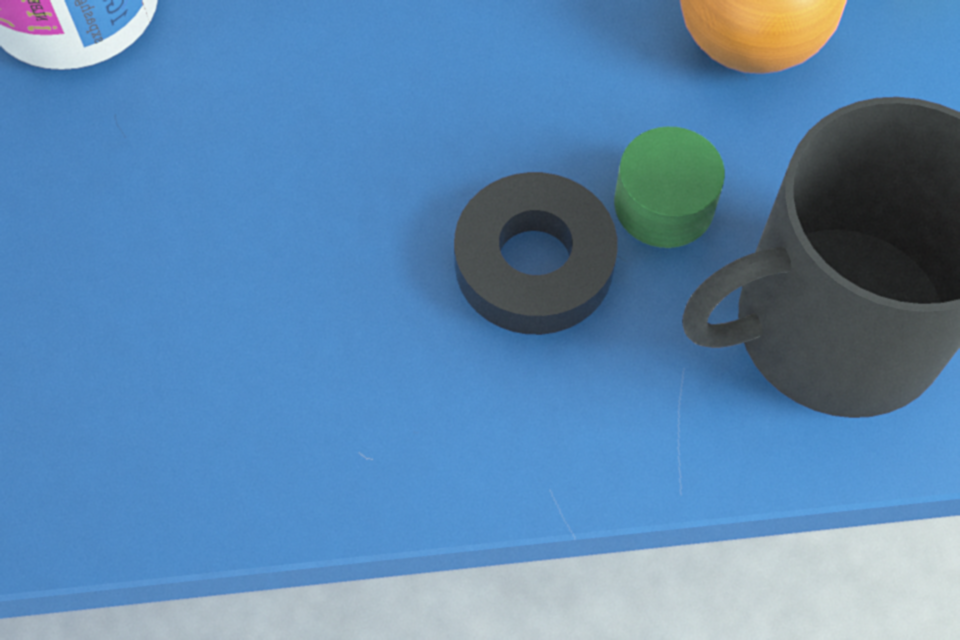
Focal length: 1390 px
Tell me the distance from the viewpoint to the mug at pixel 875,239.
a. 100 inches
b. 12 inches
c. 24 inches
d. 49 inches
c
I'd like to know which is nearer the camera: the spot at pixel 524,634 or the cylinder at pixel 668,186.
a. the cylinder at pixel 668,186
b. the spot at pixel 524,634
a
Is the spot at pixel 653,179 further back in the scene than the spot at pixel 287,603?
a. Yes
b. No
b
